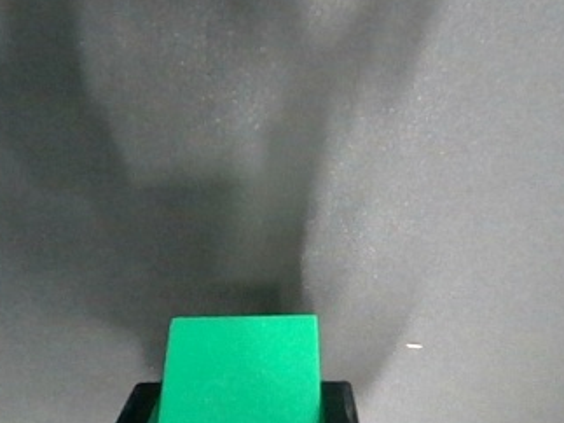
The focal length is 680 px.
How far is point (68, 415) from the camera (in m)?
0.225
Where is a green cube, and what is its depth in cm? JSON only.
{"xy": [240, 422], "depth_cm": 13.9}
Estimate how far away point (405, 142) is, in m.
0.156
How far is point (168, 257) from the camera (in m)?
0.177
